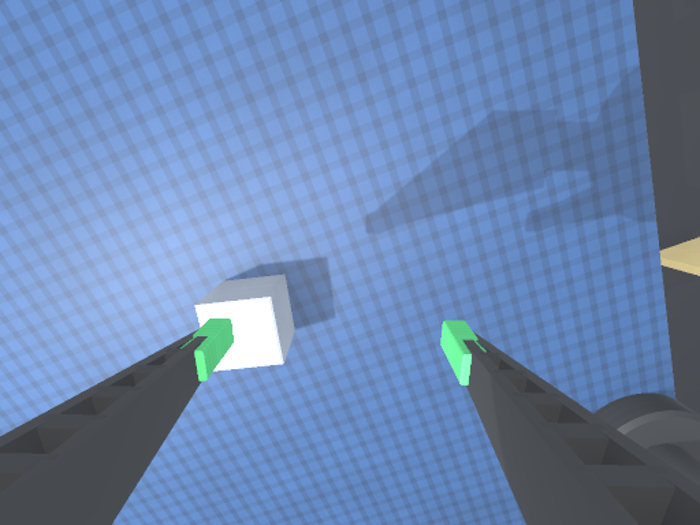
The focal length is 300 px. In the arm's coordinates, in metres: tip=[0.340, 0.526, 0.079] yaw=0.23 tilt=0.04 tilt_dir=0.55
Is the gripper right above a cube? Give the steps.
Cube: pixel (252, 320)
Spot straight below the gripper: (340, 265)
Offset right in the picture: about -0.045 m
Offset up in the picture: about -0.018 m
Picture right, in the arm's axes = (cos(yaw), sin(yaw)) = (cos(0.23), sin(0.23)) = (0.974, 0.228)
Picture up, in the arm's axes = (-sin(yaw), cos(yaw)) = (-0.228, 0.974)
Move = offset right * picture right + offset up * picture up = -0.045 * (0.974, 0.228) + (-0.018) * (-0.228, 0.974) = (-0.040, -0.028) m
New position = tip + move = (0.340, 0.526) + (-0.040, -0.028) = (0.300, 0.498) m
Distance to move = sqrt((-0.040)^2 + (-0.028)^2) = 0.049 m
Lined up (within 0.02 m)? 0.049 >= 0.02, so no
